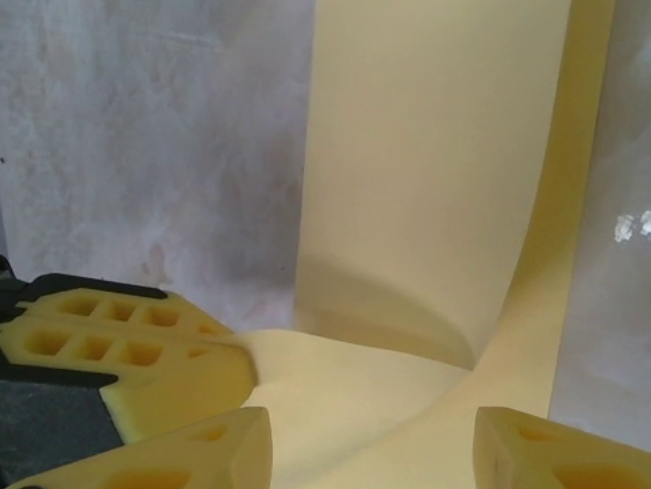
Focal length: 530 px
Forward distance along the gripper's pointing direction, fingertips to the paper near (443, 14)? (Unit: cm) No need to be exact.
8 cm
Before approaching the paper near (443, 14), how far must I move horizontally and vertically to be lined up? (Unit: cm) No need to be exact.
Right: 2 cm / up: 6 cm
